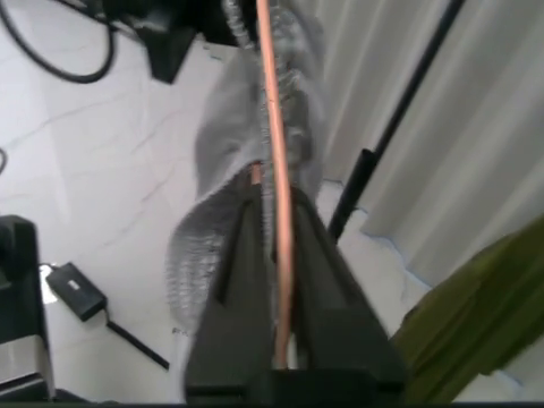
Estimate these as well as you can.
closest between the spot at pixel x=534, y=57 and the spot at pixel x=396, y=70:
The spot at pixel x=534, y=57
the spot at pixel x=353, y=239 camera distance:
1.67 m
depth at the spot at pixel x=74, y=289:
1.12 m
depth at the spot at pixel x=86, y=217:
1.39 m
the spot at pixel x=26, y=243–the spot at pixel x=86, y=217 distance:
0.95 m
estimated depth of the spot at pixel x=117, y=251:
1.32 m
